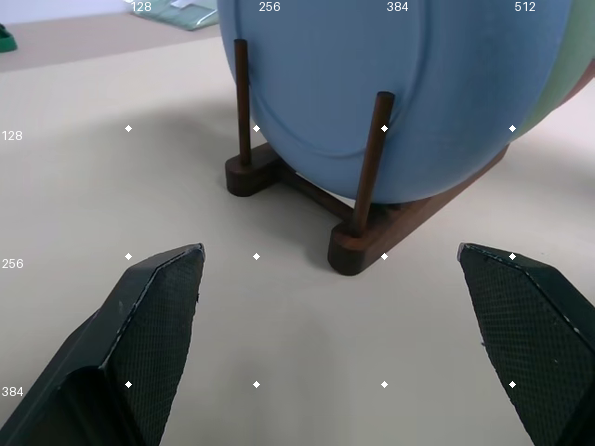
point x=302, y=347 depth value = 16.2 cm.
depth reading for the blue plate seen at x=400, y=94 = 15.0 cm.
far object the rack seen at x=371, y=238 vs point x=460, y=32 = The rack seen at x=371, y=238.
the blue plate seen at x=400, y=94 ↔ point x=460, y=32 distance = 3.1 cm.
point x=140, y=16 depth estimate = 59.6 cm.
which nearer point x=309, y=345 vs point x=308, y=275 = Point x=309, y=345.
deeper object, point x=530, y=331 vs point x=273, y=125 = Point x=273, y=125.
